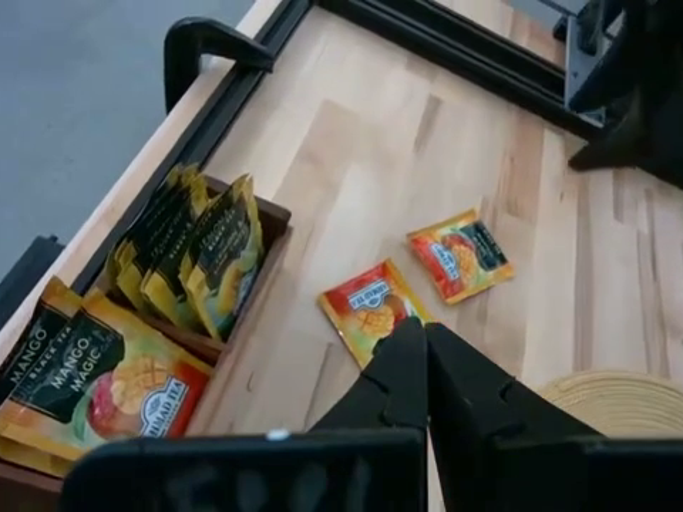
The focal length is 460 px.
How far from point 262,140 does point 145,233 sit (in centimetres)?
16.8

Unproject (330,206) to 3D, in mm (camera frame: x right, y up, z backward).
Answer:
(-7, 37, -355)

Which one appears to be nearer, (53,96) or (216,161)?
(216,161)

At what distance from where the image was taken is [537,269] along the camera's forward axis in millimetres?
380

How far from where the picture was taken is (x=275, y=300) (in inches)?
12.15

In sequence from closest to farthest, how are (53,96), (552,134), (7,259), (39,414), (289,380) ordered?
(39,414) < (289,380) < (552,134) < (7,259) < (53,96)

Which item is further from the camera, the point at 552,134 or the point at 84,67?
the point at 84,67

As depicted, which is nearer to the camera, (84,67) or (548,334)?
(548,334)

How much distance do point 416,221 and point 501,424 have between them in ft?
1.042

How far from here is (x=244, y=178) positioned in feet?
0.768

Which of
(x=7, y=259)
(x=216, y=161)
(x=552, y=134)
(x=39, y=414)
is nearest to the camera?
(x=39, y=414)

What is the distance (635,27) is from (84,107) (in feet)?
4.505

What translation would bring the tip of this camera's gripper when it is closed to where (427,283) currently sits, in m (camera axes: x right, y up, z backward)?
(0.045, -0.001, -0.237)

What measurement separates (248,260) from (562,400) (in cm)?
24.9

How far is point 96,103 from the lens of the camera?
4.311 ft

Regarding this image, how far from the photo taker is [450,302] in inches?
13.31

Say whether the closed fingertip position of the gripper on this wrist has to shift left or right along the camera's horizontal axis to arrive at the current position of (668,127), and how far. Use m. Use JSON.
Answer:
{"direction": "right", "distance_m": 0.128}

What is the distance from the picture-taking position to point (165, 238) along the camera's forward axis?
0.226m

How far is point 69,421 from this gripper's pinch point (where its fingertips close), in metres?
0.164

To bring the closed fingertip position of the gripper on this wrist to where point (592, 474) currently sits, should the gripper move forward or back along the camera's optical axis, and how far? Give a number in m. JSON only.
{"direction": "back", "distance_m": 0.072}

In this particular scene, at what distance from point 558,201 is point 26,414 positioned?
42.3 centimetres

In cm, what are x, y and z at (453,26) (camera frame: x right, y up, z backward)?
(12.0, 24.6, -48.3)

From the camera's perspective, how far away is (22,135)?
122.0 cm

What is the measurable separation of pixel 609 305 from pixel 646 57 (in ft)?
0.687

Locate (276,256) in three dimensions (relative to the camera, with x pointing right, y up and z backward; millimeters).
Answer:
(-36, 0, -270)

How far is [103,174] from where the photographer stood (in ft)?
4.006

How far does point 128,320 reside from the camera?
0.739 ft
